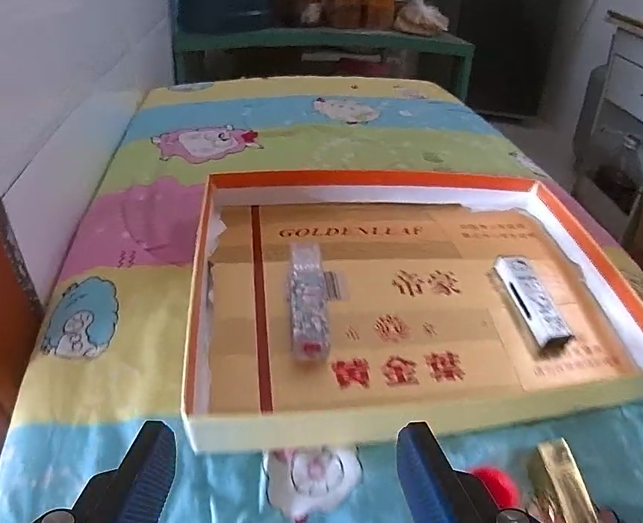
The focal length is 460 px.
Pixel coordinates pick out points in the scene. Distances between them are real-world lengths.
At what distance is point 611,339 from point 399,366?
0.552ft

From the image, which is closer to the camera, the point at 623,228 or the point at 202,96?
the point at 202,96

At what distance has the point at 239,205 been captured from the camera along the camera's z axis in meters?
0.375

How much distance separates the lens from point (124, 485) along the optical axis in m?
0.081

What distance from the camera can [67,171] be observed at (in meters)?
0.363

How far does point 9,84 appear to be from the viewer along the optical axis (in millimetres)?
248

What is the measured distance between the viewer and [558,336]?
265 millimetres

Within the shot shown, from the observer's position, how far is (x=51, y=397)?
0.218m

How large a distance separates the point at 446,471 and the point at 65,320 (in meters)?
0.259

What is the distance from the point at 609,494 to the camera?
0.621 ft

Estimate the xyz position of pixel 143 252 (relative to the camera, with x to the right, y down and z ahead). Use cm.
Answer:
(-13.3, -0.9, 32.8)

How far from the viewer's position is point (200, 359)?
23.5cm

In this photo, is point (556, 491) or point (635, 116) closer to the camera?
point (556, 491)

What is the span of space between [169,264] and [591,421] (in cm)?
29.8

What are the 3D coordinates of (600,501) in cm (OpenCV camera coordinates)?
(15.0, 12.0, 18.6)

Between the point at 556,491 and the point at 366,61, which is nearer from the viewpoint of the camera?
the point at 556,491

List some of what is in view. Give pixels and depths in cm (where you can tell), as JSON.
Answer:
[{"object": "floral-patterned long box", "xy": [310, 299], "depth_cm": 26.1}, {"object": "gold box", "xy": [571, 497], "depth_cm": 17.5}, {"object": "red cap", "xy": [493, 483]}, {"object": "white Hello Kitty box", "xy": [534, 296], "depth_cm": 29.0}, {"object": "shallow orange-rimmed tray", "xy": [373, 423], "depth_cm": 19.9}]

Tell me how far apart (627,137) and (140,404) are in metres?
1.725
